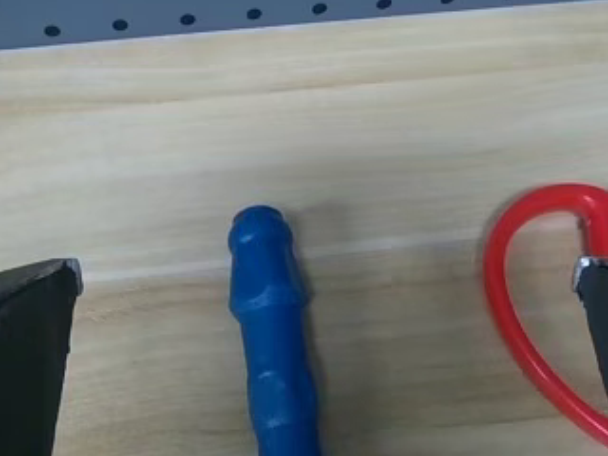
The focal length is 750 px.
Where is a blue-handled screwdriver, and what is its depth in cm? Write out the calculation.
Location: (280, 369)
Endpoints: (254, 428), (318, 419)
Size in pixels = sqrt((318 - 254)^2 + (428 - 419)^2) = 65 px
True size: about 1.6 cm
Depth = focal length * true size / size in pixels = 750 * 1.6 / 65 = 18.5 cm
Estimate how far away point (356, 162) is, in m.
0.244
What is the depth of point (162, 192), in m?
0.238
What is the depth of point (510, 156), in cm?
24.4
